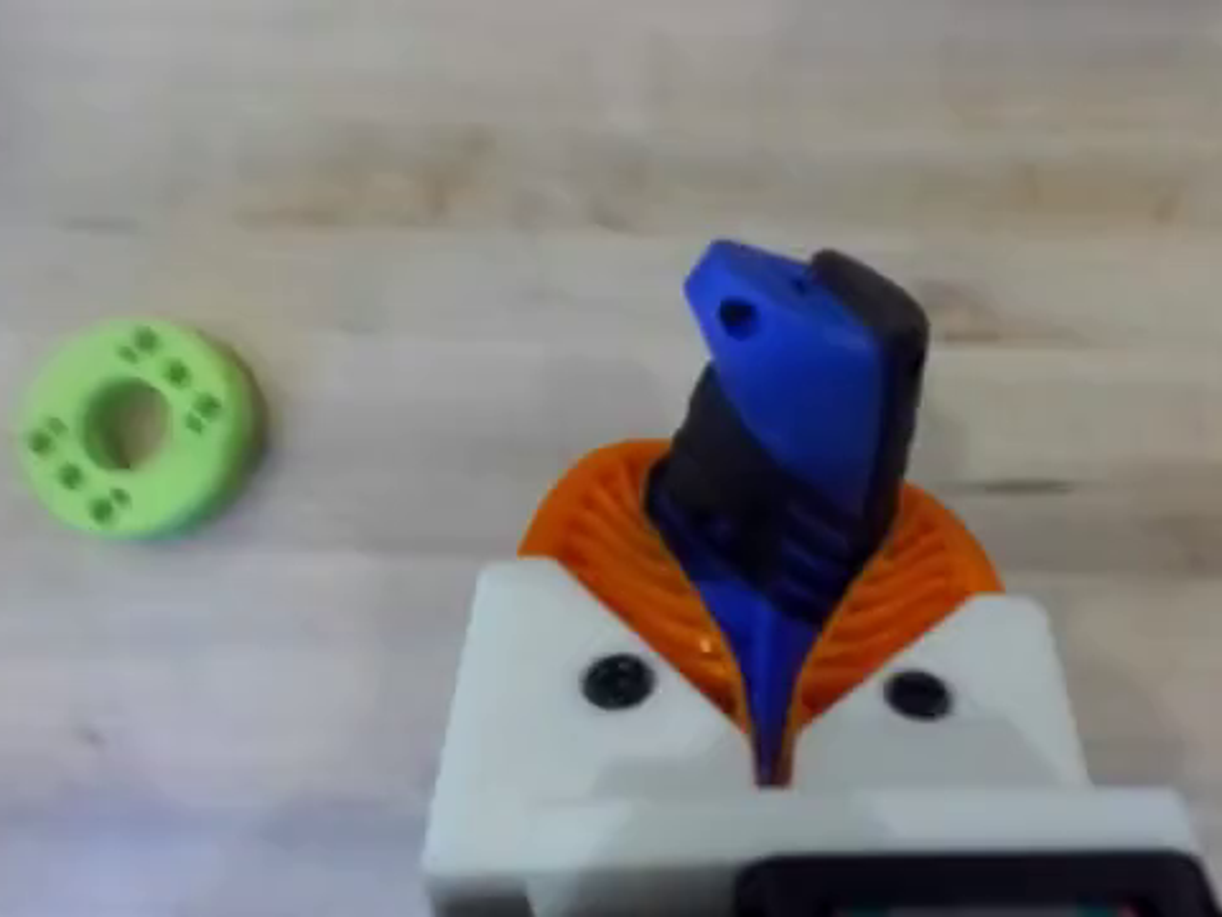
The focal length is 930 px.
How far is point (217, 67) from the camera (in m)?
0.438
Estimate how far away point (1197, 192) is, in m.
0.419
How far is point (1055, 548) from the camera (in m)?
0.388
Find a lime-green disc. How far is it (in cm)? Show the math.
Position in the image: (143, 357)
Opposite edges: (19, 427), (255, 427)
Size in the image = 255 − 19 = 236 px
Physical size ≈ 9.5 cm
Distance from the camera = focal length × physical size / size in the image = 930 × 9.5 / 236 = 37.4 cm
